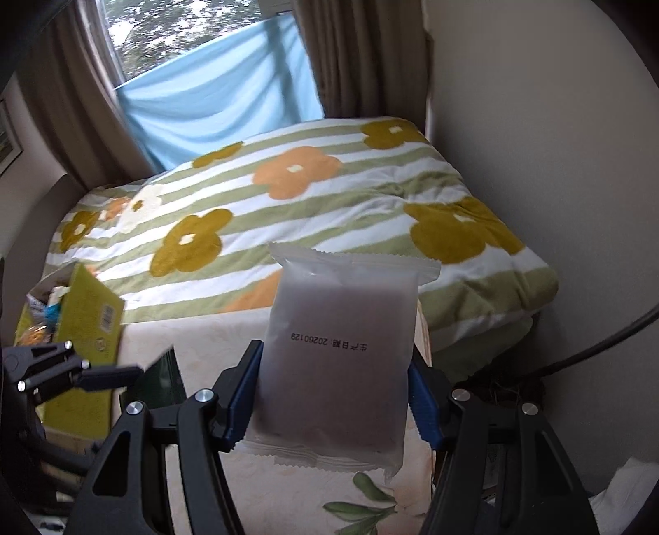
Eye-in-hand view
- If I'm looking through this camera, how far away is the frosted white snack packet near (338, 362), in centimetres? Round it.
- Looks like 10 cm.
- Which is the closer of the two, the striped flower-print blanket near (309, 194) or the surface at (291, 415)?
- It looks like the surface at (291, 415) is nearer.
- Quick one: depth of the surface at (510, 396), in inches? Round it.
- 19 in from the camera.
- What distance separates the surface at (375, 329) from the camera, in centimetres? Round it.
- About 10 cm.
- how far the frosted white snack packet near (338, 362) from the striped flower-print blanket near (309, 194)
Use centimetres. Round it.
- 64 cm
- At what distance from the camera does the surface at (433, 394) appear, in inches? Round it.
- The depth is 3 in.
